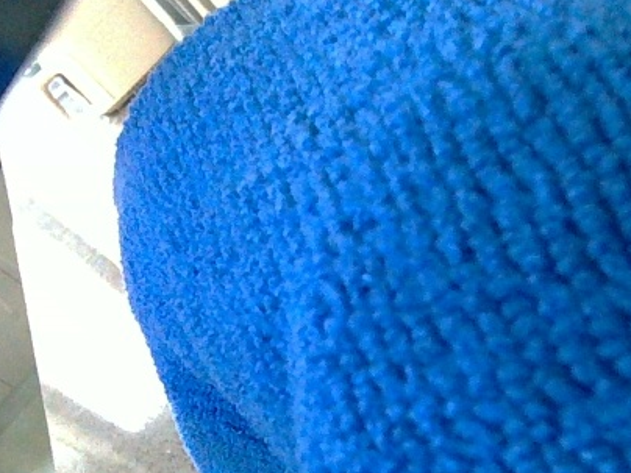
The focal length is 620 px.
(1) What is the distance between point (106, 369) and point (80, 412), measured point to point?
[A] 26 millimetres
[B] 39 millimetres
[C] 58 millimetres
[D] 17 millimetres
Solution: [C]
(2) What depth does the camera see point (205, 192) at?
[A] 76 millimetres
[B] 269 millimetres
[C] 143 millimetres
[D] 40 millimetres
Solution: [A]
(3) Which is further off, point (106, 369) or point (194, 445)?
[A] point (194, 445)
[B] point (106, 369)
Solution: [B]
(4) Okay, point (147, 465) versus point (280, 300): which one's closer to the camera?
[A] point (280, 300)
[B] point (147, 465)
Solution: [A]
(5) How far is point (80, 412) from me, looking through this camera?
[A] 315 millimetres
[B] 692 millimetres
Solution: [B]
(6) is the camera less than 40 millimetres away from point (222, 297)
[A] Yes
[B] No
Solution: [B]
